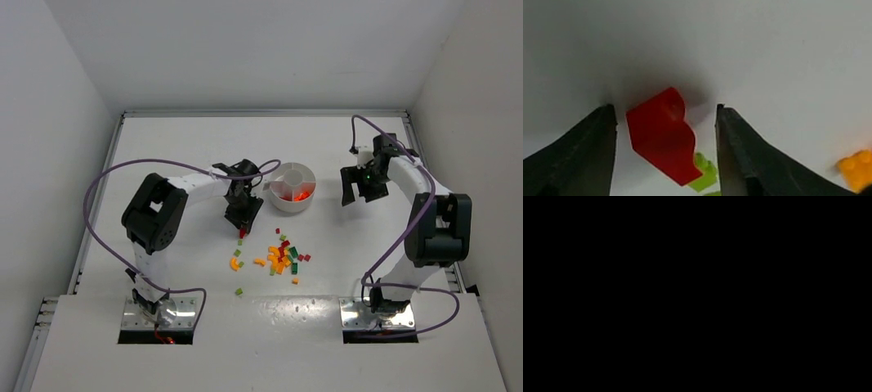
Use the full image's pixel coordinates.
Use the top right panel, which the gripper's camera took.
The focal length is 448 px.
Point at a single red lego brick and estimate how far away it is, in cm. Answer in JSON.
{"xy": [662, 134], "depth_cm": 14.2}
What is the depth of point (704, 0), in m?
0.128
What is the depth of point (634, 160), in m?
0.170
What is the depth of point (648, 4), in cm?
12.4
